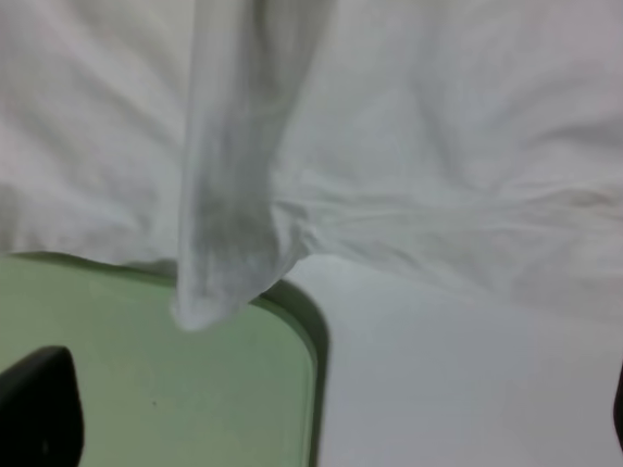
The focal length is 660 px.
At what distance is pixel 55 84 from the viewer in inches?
10.75

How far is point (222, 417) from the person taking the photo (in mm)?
339

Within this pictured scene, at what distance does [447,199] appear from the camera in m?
0.258

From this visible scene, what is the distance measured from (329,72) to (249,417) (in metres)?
0.181

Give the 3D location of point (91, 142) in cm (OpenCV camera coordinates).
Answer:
(-9.3, -3.9, 28.2)

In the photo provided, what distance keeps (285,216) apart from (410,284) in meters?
0.060

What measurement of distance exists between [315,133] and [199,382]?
0.485 feet

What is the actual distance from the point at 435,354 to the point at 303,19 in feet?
0.505

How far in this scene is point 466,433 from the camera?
310mm

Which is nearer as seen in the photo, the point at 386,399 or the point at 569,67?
the point at 569,67

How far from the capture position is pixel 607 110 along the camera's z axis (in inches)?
9.07

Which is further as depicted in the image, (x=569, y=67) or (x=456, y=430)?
(x=456, y=430)

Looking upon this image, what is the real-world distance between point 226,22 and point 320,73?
45 millimetres

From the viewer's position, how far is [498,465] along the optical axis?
314 millimetres

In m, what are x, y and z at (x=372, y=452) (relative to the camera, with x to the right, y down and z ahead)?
(0.030, 0.107, 0.328)

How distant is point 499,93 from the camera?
23.6cm

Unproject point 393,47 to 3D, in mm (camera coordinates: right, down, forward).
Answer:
(29, -67, 236)

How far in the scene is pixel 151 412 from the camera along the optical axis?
0.348m

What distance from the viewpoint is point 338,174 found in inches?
10.34
